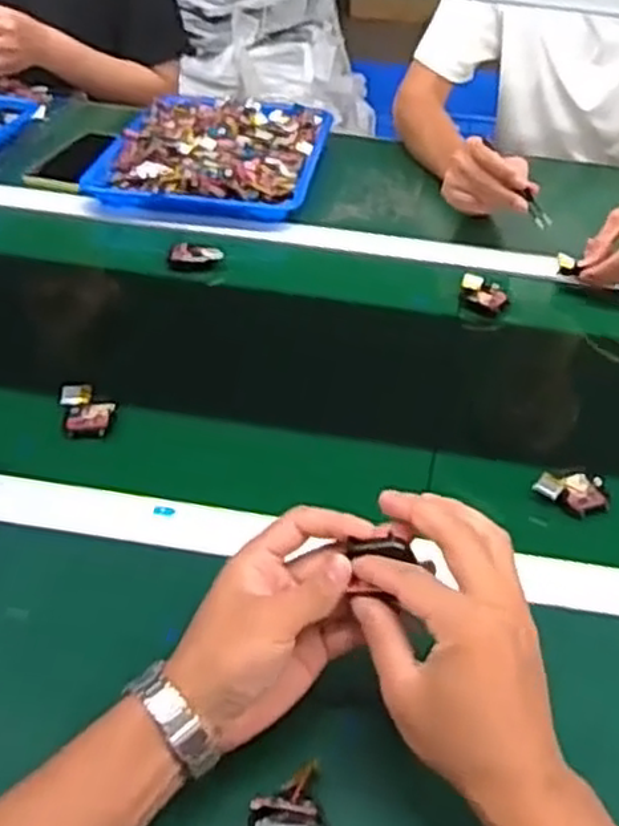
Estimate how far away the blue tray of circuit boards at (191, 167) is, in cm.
108.1
